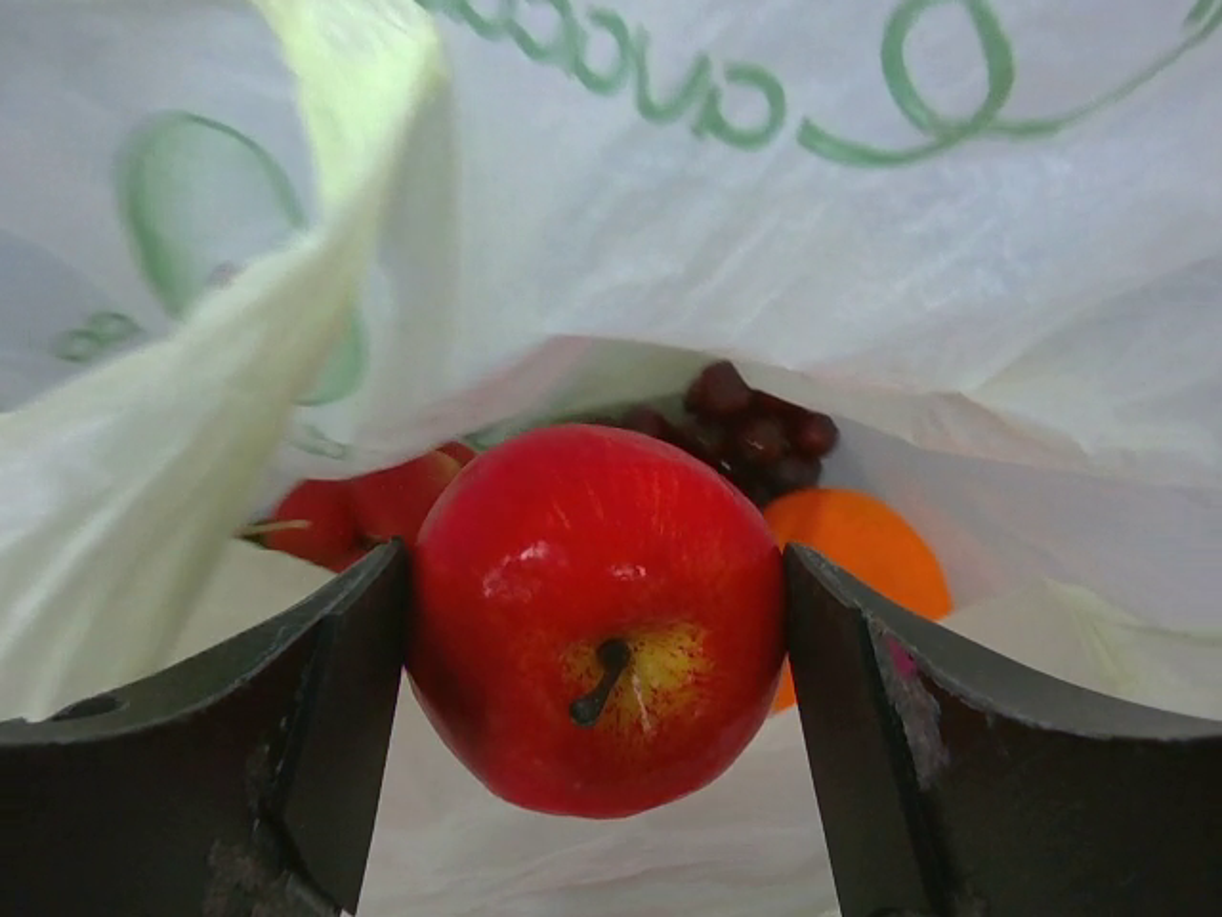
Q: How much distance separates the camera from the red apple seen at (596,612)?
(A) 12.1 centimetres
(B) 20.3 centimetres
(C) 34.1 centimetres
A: A
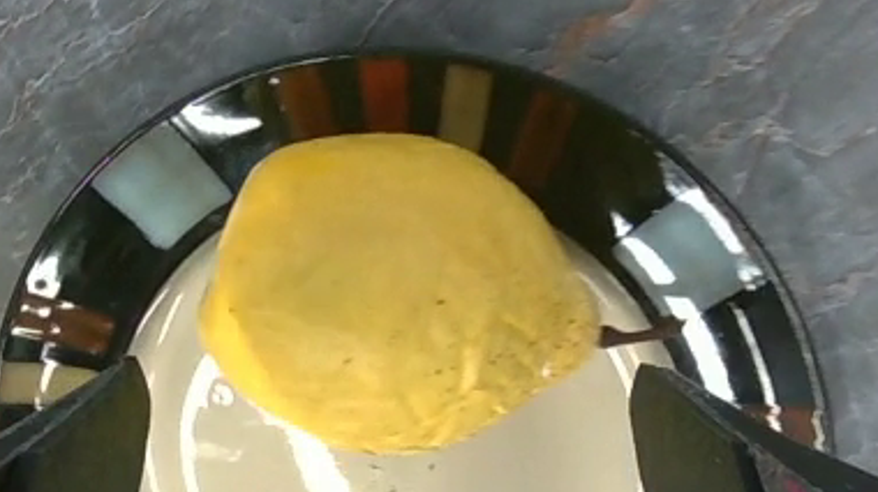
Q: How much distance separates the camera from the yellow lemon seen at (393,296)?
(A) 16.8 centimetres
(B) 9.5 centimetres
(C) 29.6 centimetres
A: A
